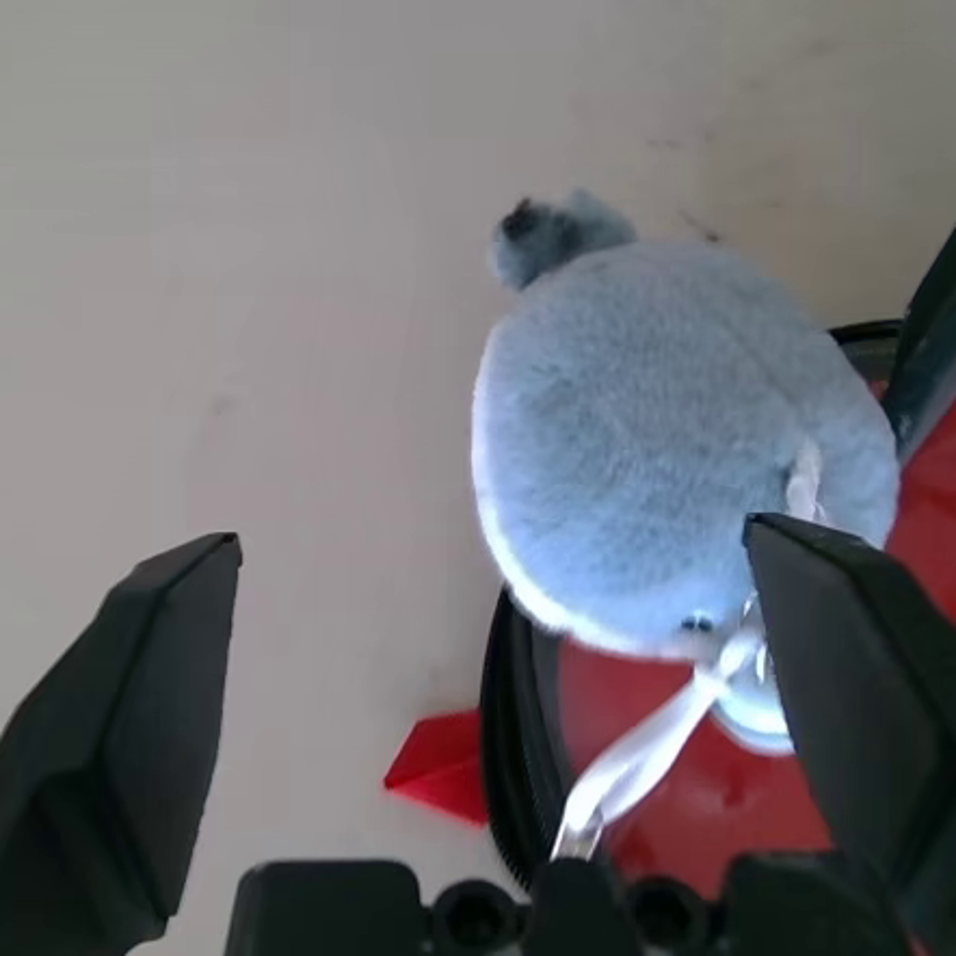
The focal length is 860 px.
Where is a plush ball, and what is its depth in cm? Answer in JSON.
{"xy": [660, 401], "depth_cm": 15.2}
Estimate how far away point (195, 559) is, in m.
0.10
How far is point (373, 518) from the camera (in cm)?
24.4
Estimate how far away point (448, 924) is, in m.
0.06
